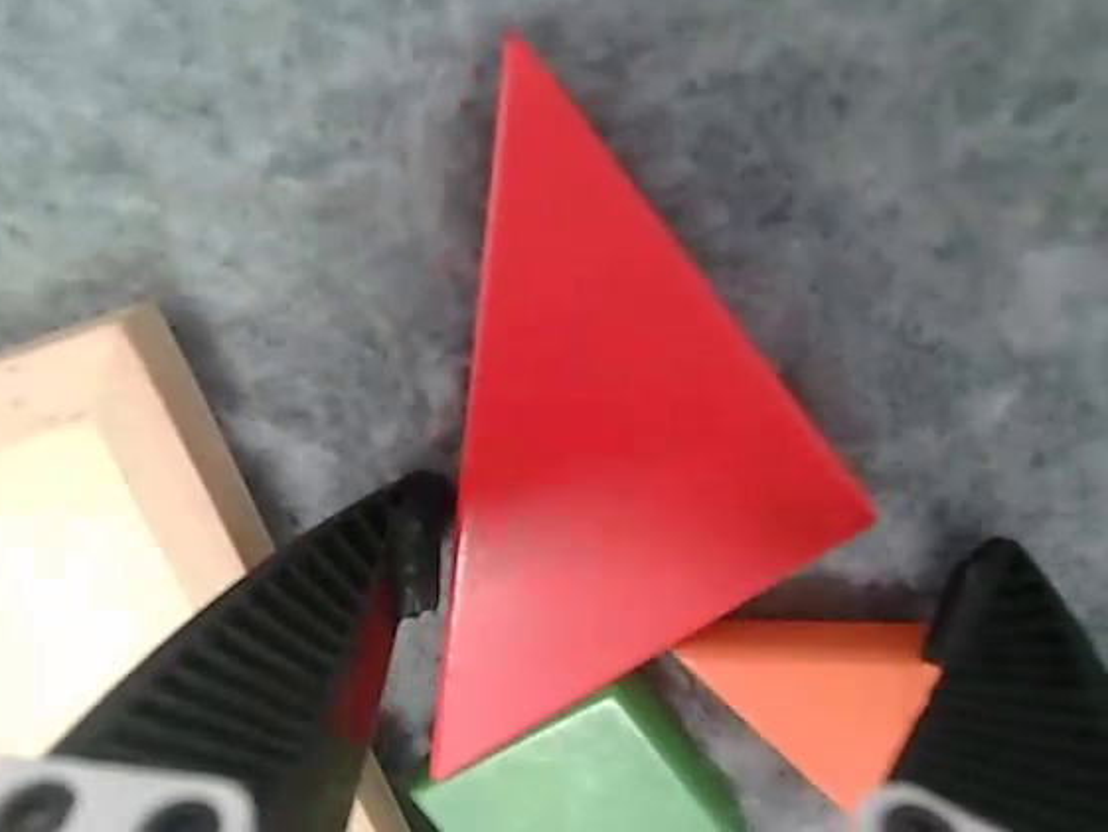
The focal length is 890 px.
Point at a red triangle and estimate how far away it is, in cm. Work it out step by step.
Pixel: (644, 485)
Edge pixels: (468, 407), (823, 443)
Span in pixels = sqrt((823 - 468)^2 + (443 - 407)^2) = 357 px
Real span ≈ 4.0 cm
Distance = focal length * real span / span in pixels = 890 * 4.0 / 357 = 10.0 cm
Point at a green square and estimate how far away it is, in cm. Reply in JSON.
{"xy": [609, 767], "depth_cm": 11.4}
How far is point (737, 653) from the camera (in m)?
0.109
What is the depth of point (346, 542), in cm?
10.2
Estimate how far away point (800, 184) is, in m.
0.094
